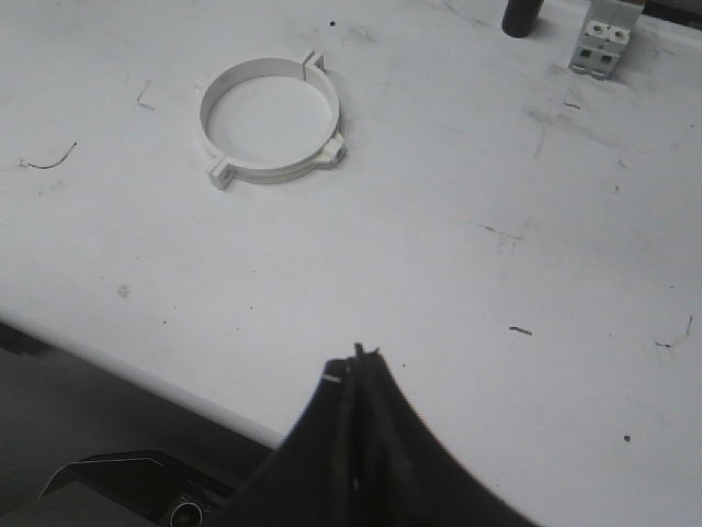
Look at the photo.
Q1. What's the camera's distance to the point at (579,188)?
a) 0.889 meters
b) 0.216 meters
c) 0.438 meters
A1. c

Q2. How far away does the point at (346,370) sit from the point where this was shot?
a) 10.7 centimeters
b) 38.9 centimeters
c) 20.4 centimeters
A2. a

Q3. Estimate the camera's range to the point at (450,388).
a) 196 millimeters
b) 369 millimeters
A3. b

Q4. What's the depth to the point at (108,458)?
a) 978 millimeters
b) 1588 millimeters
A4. a

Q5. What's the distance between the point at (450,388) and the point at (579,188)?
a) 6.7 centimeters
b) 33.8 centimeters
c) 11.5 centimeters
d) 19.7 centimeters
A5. d

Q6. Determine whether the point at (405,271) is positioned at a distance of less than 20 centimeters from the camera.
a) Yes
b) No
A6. b

